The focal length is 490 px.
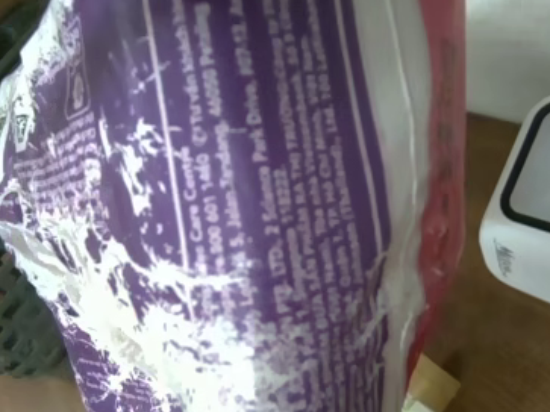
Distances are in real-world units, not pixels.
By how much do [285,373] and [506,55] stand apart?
1.314 ft

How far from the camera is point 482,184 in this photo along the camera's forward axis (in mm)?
423

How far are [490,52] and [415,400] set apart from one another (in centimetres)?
28.1

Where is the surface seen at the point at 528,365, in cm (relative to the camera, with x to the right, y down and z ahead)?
(17.1, 10.8, 32.0)

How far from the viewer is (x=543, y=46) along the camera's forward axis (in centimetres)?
35.5

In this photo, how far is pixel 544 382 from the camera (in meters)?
0.31

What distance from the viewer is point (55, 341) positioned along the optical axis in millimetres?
576

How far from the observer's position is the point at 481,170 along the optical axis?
43.3 cm

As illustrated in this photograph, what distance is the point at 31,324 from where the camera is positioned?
1.804ft

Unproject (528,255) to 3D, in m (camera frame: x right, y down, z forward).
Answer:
(0.163, 0.032, 0.307)

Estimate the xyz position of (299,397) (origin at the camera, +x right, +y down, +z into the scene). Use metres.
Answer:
(0.003, 0.026, 0.065)

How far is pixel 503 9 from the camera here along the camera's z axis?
35.3 centimetres

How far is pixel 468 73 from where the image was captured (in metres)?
0.44

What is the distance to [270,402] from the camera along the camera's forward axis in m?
0.06

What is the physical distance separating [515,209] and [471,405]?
137 mm
